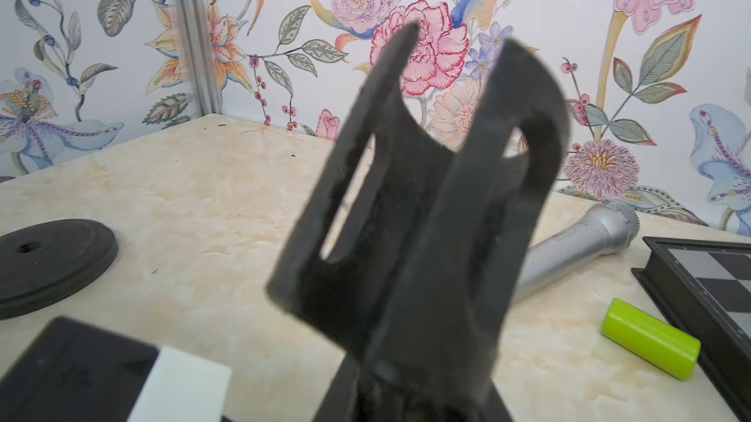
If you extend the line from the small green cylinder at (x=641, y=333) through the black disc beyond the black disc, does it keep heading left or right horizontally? Left.
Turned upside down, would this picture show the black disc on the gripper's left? No.
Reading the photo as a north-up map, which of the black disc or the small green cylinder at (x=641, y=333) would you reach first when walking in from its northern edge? The black disc.
